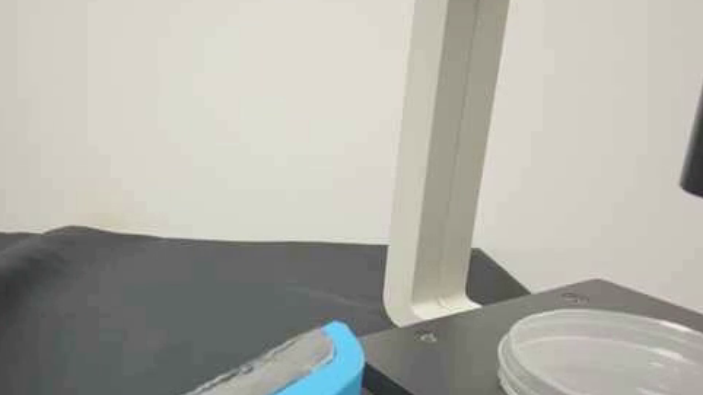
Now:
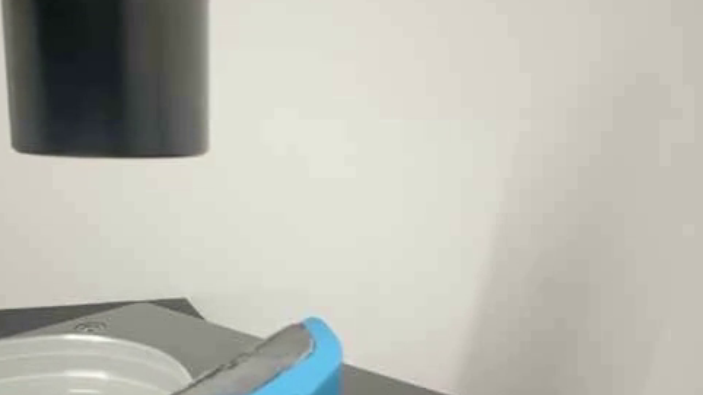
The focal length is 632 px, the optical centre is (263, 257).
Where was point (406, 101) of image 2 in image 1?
out of view
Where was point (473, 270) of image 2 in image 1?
out of view
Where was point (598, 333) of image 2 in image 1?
out of view
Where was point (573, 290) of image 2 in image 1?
out of view
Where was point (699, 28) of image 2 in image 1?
out of view
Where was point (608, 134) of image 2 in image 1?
out of view
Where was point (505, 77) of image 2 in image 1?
out of view
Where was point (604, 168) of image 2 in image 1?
out of view
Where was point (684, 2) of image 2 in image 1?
out of view
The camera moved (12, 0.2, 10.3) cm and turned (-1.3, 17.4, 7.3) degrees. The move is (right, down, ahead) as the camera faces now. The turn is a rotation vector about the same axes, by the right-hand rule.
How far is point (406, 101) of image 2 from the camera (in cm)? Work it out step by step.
Same point in image 1: out of view, so can't triangulate
Depth: about 45.8 cm
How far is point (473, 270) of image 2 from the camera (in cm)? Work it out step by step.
Same point in image 1: out of view, so can't triangulate
Depth: about 43.8 cm
